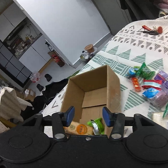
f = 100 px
### is the camera less than 10 cm away from the cardboard box at (x=112, y=90)
Reply YES or NO.
NO

### is the camera less than 70 cm away from the surface at (x=87, y=45)
Reply YES or NO.
NO

### is the camera less than 20 cm away from the surface at (x=152, y=60)
Reply YES or NO.
NO

